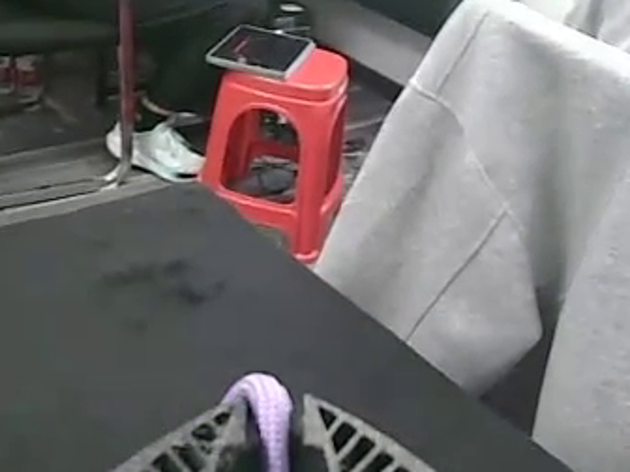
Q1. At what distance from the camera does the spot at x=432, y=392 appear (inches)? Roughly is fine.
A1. 25 inches

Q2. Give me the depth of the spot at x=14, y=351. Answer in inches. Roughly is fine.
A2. 26 inches

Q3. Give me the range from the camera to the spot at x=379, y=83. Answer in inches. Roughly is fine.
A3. 117 inches

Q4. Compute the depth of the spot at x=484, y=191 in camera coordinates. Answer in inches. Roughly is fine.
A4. 29 inches

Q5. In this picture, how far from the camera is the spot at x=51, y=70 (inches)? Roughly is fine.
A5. 109 inches

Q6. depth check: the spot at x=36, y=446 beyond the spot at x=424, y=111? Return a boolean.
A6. False

